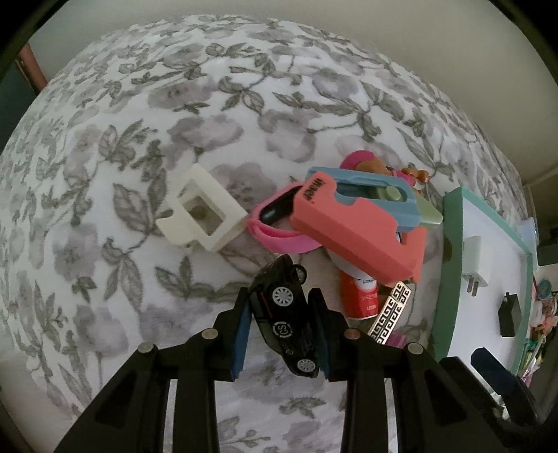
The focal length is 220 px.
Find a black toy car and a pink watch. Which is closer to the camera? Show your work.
Black toy car: pixel (278, 301), depth: about 10.0 cm
Pink watch: pixel (270, 211), depth: about 14.2 cm
Comparison: 10.0 < 14.2
Closer to the camera: black toy car
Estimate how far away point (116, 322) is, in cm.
12.4
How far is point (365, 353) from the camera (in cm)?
6.6
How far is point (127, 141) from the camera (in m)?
0.155
